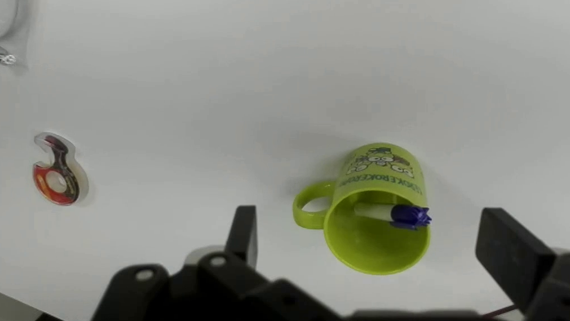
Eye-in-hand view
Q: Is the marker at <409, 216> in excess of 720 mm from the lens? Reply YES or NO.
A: NO
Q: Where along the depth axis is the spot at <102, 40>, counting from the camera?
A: Approximately 430 mm
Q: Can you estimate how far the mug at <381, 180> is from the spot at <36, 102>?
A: Approximately 405 mm
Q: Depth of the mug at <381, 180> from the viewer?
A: Approximately 331 mm
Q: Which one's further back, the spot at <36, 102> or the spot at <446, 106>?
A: The spot at <36, 102>
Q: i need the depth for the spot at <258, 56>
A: Approximately 396 mm
